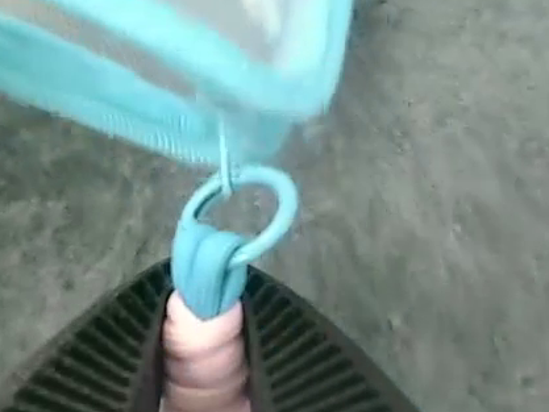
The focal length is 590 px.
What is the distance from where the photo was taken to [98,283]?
0.20m

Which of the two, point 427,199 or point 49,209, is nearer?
point 49,209

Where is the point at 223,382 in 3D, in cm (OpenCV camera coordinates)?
(-1.0, 3.4, 11.6)

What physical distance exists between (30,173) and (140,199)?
3.9 centimetres

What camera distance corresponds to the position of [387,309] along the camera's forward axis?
0.23 m

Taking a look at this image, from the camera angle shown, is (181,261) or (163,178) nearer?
(181,261)

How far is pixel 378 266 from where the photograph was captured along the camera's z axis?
226 millimetres

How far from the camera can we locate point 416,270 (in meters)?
0.23

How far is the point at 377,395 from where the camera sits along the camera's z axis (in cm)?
9.3

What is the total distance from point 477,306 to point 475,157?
5.8 cm

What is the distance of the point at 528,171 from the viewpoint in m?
0.24

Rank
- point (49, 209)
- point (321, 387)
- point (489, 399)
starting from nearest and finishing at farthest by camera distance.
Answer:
1. point (321, 387)
2. point (49, 209)
3. point (489, 399)

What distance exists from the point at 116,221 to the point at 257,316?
0.360 ft

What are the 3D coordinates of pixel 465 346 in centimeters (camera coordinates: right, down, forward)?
(7.1, 5.3, 22.9)

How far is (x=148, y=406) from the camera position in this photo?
0.330 ft

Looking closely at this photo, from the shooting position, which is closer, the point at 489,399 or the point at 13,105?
the point at 13,105

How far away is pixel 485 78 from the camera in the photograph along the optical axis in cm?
24.3

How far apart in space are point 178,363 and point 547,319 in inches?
6.91

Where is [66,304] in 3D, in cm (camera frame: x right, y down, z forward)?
(-7.1, 3.4, 20.2)

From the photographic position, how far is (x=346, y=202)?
226mm

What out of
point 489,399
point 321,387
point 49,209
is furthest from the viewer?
point 489,399

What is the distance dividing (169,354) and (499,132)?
0.589 feet

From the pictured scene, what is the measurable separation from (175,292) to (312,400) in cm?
3.6
